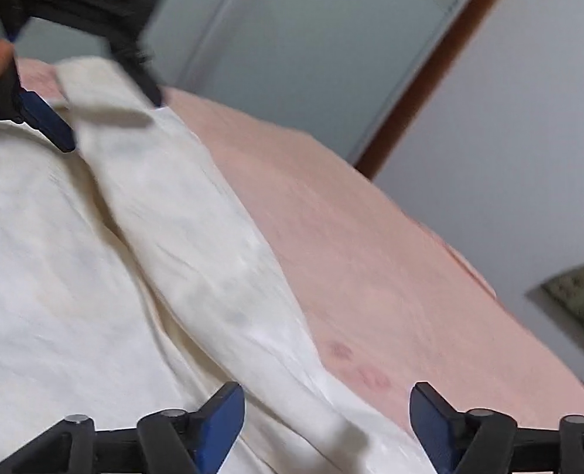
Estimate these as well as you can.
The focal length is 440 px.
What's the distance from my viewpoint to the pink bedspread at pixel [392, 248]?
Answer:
50 centimetres or so.
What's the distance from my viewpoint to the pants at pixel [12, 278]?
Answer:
17 centimetres or so.
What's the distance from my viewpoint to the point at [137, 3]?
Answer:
20 centimetres or so.
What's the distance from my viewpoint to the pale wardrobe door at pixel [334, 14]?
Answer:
116 centimetres or so.
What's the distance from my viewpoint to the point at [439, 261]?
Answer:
57 centimetres or so.
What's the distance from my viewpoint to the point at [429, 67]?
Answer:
158 centimetres or so.
